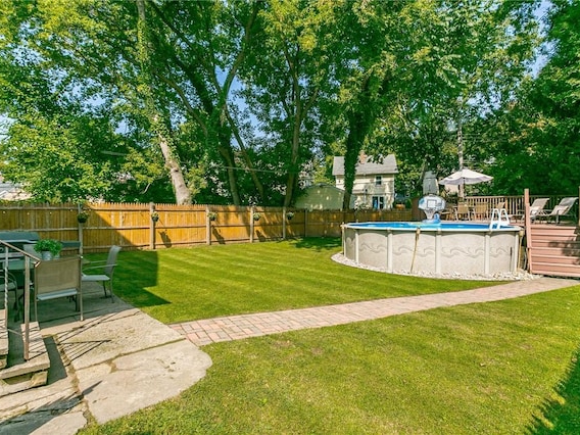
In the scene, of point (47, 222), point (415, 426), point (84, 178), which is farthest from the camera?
point (84, 178)

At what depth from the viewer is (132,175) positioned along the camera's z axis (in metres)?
19.1

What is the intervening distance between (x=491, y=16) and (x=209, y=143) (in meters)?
14.2

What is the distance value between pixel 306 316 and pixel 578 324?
14.3 ft

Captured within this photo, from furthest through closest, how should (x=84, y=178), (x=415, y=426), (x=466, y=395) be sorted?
(x=84, y=178)
(x=466, y=395)
(x=415, y=426)

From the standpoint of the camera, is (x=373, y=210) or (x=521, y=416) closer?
(x=521, y=416)

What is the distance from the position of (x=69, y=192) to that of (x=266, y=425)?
14.4 m

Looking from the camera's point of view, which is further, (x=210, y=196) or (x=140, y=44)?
(x=210, y=196)

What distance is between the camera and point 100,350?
12.1 ft

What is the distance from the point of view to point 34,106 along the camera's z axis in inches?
596

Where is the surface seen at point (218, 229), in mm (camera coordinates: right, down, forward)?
(-3606, 587, 16090)

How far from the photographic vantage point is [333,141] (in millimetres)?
22077

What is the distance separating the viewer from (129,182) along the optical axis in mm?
20105

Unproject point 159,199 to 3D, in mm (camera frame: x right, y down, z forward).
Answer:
(-8723, -1198, 21493)

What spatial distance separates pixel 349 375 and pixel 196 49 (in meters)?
17.9

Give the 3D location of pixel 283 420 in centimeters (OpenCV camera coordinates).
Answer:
(-5, 164, 261)

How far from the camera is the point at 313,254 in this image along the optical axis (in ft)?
42.7

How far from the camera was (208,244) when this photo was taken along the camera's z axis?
15.6 m

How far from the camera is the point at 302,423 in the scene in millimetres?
2579

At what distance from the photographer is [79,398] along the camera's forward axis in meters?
2.79

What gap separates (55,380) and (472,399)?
3.94 metres

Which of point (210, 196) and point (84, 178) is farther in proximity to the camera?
point (210, 196)

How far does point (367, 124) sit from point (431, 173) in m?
15.6
